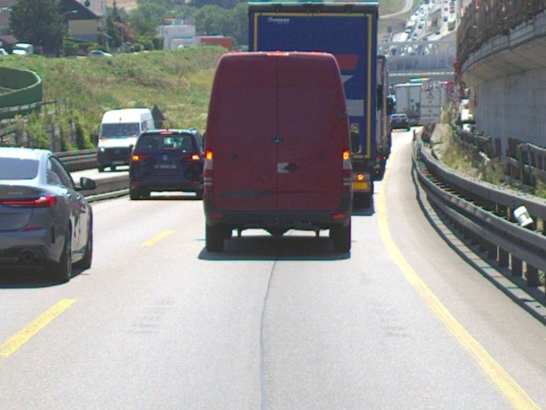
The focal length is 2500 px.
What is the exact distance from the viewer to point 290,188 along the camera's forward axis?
32.0m

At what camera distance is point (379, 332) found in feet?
66.1

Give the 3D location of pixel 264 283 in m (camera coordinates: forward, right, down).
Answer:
(26.89, -0.09, 0.83)

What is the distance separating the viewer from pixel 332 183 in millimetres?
32011

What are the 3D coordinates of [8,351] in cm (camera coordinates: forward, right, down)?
(1850, -196, 107)

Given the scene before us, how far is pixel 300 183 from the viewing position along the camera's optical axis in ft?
105

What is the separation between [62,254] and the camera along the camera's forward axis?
25.7 meters

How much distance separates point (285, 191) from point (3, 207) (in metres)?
7.02

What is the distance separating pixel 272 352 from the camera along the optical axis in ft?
60.1

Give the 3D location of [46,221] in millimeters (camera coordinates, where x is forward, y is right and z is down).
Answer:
(25509, -2315, 161)

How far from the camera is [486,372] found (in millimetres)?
17121

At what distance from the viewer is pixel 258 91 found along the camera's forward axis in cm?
3209

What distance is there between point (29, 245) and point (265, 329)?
17.7 ft

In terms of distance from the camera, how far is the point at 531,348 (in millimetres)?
18917

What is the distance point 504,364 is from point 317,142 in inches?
571
